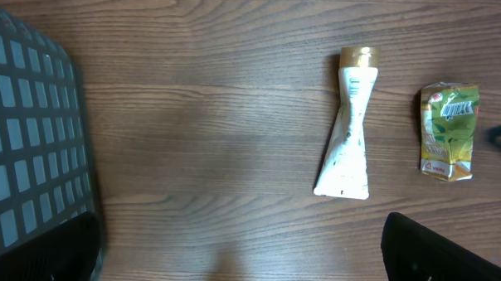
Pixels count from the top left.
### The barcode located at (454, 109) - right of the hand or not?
yes

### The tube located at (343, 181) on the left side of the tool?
no

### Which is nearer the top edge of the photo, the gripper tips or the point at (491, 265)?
the gripper tips

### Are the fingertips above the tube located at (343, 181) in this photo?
no

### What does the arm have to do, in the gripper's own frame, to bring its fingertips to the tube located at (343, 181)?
right: 5.9 inches, down: 6.1 inches and forward: 9.4 inches

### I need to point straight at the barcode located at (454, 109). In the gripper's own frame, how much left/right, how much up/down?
right: 11.2 inches and down: 2.1 inches

